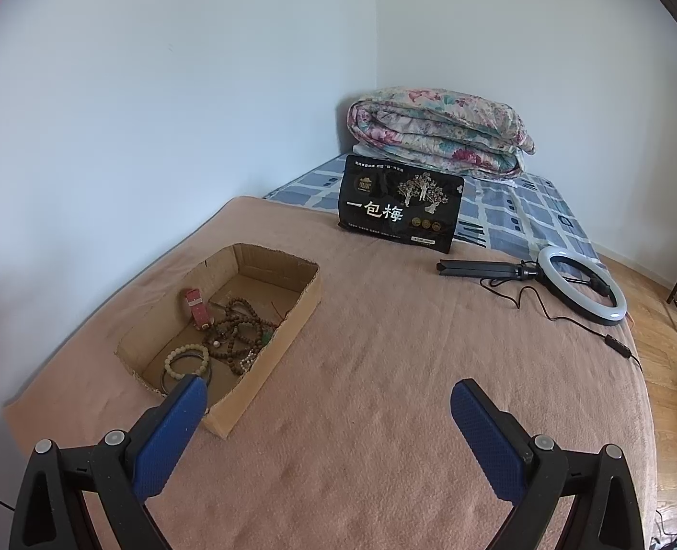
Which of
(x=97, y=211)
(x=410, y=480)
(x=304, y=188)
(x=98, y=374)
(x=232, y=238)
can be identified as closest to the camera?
(x=410, y=480)

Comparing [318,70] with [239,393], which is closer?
[239,393]

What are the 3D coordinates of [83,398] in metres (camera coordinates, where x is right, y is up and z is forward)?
(-0.356, -0.168, 0.268)

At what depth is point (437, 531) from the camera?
0.185m

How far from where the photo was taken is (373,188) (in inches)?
21.87

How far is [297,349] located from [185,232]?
0.415 metres

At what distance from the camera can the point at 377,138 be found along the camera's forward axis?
1.078 meters

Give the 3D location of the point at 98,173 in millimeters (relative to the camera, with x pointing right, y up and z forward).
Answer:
(-410, 184, 361)

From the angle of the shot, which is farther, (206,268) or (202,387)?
(206,268)

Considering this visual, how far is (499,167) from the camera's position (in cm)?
97.0

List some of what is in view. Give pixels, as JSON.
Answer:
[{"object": "ring light", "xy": [580, 284]}]

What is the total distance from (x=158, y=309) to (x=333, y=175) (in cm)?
76.5

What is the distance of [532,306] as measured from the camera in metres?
0.434

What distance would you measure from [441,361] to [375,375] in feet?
0.297

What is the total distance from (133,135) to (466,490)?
718 millimetres

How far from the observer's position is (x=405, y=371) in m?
0.341

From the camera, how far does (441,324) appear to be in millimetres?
404

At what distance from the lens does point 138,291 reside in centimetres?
44.3
